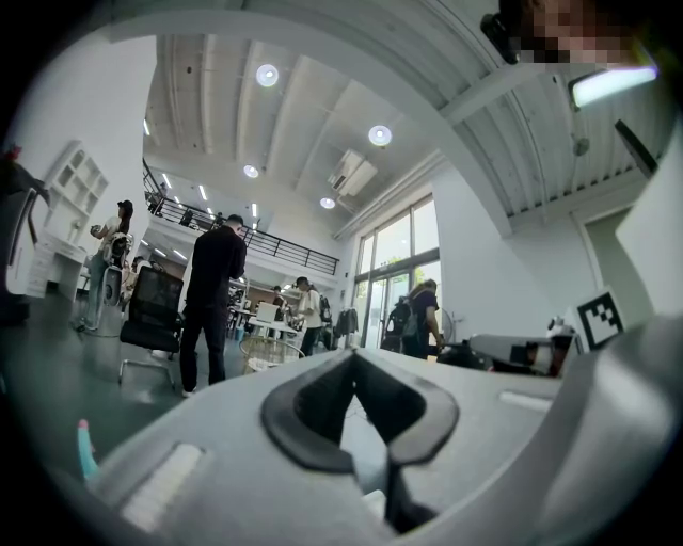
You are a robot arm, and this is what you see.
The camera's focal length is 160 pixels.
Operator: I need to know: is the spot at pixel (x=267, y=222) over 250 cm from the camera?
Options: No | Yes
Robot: Yes
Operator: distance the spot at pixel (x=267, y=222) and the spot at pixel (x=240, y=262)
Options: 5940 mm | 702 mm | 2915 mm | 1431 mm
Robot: 5940 mm
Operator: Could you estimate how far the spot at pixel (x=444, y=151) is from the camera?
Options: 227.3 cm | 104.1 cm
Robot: 104.1 cm
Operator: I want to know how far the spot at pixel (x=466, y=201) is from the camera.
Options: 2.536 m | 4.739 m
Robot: 2.536 m
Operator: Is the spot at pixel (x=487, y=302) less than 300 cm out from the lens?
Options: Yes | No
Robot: Yes
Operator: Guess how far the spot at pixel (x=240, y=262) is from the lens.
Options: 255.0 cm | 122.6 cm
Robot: 122.6 cm
